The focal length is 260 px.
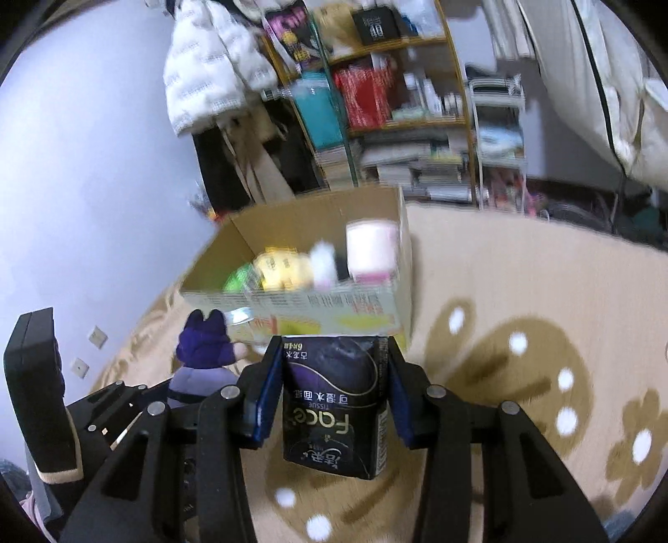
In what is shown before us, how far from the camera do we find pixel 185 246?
1204 mm

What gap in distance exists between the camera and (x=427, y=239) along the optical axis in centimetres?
35.4

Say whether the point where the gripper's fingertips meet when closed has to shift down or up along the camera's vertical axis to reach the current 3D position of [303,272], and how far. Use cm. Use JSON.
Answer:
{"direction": "up", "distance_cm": 4.2}

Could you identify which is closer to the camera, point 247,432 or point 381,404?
point 247,432

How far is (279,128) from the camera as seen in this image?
1.060m

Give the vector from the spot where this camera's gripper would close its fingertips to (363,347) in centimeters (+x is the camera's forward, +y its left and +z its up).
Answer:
(-3.0, -1.1, 0.8)

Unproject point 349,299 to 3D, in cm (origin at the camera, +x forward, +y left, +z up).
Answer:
(19.7, -1.2, -1.7)

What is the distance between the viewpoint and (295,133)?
1102 millimetres

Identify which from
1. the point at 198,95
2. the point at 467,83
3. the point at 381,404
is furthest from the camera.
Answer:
the point at 198,95

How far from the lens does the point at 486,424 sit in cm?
6.4

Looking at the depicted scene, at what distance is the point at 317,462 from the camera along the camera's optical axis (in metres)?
0.093

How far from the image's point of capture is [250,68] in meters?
0.706

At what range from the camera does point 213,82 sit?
25.06 inches

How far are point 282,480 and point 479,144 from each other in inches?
40.22

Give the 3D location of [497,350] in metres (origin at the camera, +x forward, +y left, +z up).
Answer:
(0.211, -0.162, -0.072)

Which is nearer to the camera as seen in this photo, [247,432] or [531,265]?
[247,432]

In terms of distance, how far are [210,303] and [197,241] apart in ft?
3.917

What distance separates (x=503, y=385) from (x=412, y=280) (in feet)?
0.556

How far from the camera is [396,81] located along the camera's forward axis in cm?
77.9

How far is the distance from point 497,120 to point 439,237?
88.4 cm

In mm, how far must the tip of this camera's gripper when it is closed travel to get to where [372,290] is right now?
66

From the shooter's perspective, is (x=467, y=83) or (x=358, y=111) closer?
(x=467, y=83)

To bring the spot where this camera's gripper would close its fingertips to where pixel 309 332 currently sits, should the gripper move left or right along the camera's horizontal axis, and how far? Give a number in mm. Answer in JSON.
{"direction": "left", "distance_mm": 25}

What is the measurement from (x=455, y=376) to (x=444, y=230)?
22.6 centimetres

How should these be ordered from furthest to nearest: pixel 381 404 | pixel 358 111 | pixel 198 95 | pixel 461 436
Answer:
1. pixel 358 111
2. pixel 198 95
3. pixel 381 404
4. pixel 461 436

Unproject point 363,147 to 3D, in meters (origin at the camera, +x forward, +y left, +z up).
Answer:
(1.023, -0.132, 0.568)

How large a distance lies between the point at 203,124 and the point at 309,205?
31.77 inches
